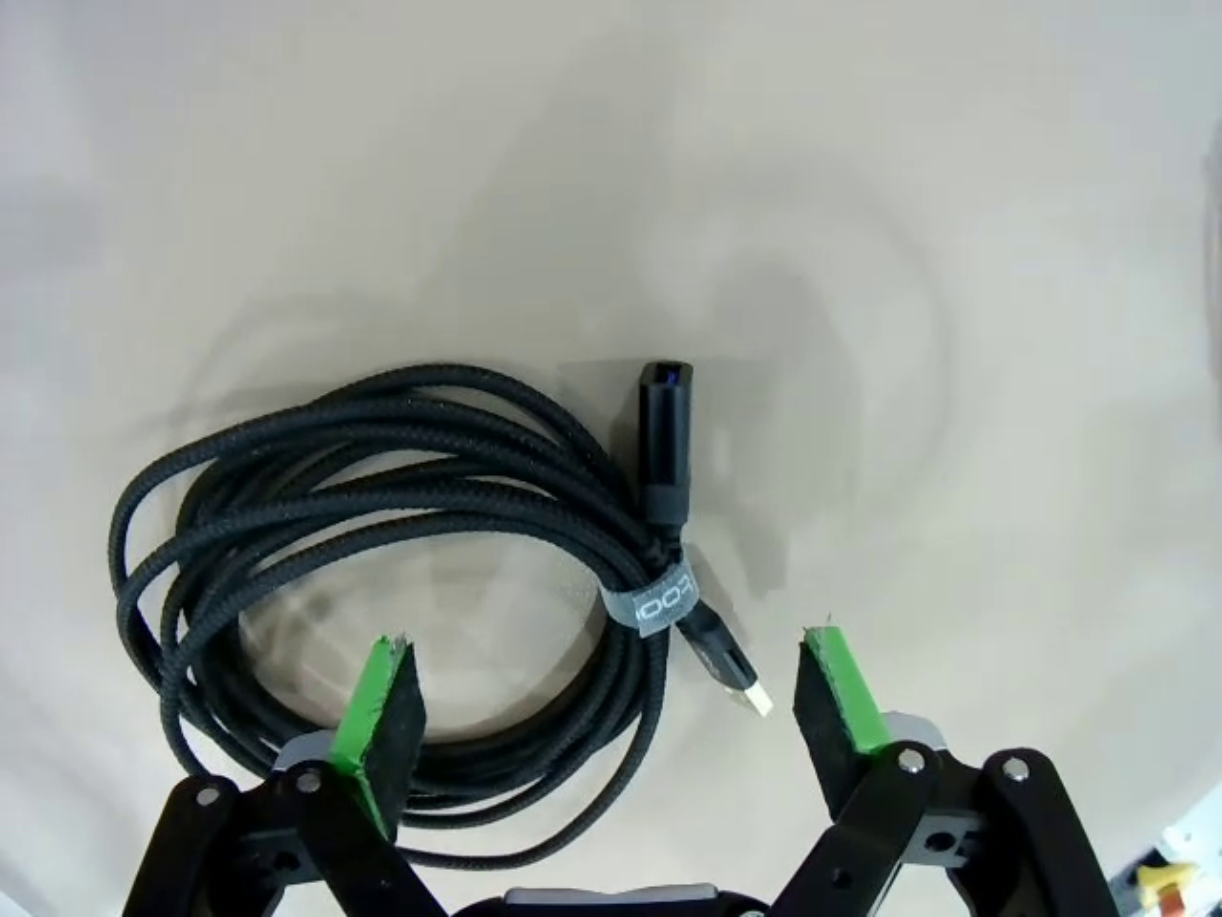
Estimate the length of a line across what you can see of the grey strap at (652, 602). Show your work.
Actual size ≈ 1.9 cm
Edge pixels: (612, 616), (697, 587)
Size in pixels = √((697 − 612)² + (616 − 587)²) = 90 px
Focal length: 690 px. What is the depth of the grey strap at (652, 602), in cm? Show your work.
Depth = focal length × actual size ÷ size in pixels = 690 × 1.9 ÷ 90 = 14.6 cm
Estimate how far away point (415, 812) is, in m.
0.178
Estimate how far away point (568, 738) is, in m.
0.161
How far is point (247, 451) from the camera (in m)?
0.129
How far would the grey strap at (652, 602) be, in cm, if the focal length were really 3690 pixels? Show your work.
Depth = focal length × actual size ÷ size in pixels = 3690 × 1.9 ÷ 90 = 77.9 cm
